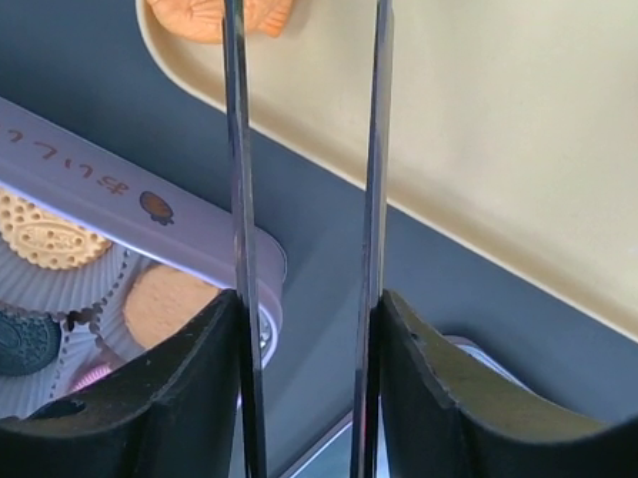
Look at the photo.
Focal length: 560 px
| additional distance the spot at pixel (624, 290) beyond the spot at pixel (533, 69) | 41 mm |
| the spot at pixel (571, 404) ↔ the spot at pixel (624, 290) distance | 69 mm |
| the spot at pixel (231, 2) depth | 191 mm |
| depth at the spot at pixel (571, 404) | 287 mm |
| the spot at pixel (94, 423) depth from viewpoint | 66 mm |
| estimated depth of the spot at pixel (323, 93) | 221 mm |
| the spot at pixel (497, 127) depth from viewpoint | 227 mm |
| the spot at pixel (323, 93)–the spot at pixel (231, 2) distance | 50 mm |
